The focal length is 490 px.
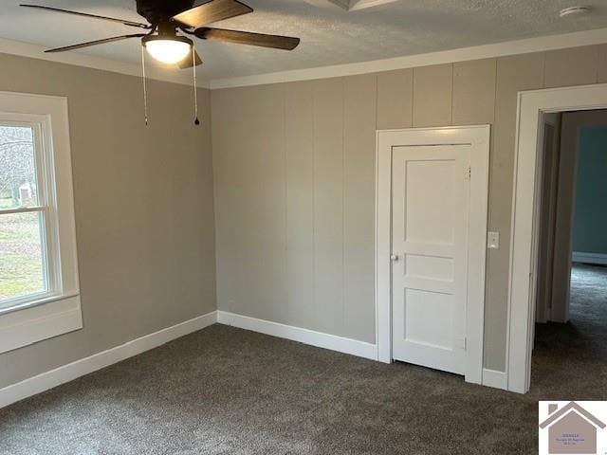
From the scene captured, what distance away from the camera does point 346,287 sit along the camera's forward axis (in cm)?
425

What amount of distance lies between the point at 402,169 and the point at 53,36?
2.57 m

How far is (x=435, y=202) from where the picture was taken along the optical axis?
12.2 ft

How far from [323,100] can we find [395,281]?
162 cm

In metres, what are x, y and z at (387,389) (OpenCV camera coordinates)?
(0.61, 1.18, 3.59)

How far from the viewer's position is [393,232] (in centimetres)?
394

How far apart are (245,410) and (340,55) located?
2605 mm

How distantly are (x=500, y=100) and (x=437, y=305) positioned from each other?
1.58 meters

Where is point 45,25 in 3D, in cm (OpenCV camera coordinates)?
(-150, -118, 285)

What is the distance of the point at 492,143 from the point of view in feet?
11.2

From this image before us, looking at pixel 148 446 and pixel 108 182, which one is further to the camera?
pixel 108 182

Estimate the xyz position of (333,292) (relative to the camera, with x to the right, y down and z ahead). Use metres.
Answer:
(0.26, 0.57, 4.34)

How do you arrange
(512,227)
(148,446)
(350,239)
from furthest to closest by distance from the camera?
(350,239), (512,227), (148,446)

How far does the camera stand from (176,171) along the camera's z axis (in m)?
4.52

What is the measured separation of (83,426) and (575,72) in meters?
3.83

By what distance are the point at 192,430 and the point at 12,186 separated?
206 centimetres

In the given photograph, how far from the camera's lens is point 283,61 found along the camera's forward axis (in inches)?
151

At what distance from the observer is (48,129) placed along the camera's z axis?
139 inches

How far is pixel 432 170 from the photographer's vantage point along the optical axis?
3.70 meters

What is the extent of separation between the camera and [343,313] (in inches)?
169

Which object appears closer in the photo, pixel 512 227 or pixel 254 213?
pixel 512 227

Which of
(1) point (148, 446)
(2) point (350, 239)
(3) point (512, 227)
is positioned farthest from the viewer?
(2) point (350, 239)

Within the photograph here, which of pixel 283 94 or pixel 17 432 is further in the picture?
pixel 283 94
